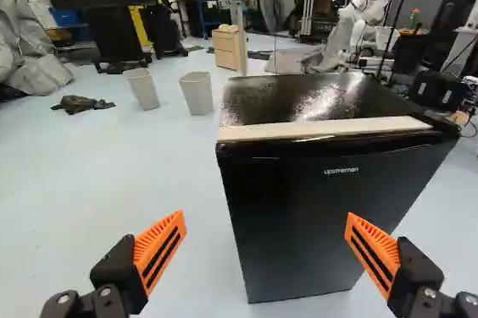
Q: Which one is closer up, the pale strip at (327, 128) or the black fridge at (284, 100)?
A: pale strip
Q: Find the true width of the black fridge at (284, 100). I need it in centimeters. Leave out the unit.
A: 46.9
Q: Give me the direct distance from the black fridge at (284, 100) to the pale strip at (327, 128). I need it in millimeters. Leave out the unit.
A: 170
